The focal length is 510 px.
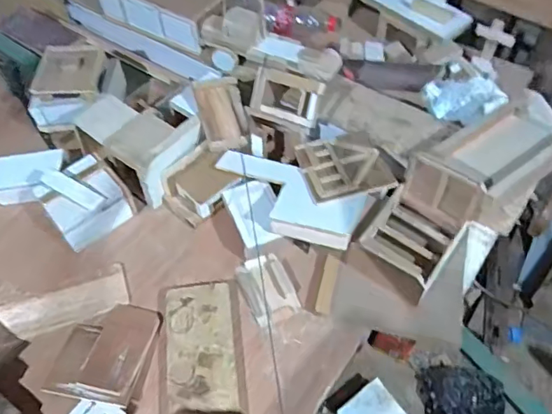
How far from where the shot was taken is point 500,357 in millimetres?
1451

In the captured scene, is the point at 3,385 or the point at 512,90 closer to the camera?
the point at 3,385

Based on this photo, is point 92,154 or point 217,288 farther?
point 92,154

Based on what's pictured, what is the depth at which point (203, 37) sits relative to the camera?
973 mm

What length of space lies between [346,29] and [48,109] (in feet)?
2.201

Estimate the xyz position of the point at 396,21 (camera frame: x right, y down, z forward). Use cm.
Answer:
(26.0, -39.8, 109.1)

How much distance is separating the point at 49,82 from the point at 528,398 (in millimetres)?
1440

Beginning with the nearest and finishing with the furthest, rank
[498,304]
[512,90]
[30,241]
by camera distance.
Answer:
[30,241] → [512,90] → [498,304]

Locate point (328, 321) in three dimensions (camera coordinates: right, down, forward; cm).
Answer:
(7.6, 16.8, 73.9)

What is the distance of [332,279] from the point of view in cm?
77.0

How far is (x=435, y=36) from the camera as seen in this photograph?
3.433ft

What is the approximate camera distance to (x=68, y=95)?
0.923m

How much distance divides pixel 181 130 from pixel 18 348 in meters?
0.406

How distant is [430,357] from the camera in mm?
1445

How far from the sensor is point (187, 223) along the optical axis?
835 mm

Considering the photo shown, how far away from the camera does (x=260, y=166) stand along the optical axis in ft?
2.695

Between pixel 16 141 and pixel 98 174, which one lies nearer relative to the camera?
pixel 98 174

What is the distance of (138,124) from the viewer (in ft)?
2.781

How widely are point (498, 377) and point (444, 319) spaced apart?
82.8cm

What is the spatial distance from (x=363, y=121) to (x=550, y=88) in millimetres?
601

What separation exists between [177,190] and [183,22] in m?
0.370

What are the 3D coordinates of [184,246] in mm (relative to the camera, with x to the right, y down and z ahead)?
(-146, 64, 807)

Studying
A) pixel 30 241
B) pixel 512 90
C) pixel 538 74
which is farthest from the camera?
pixel 538 74
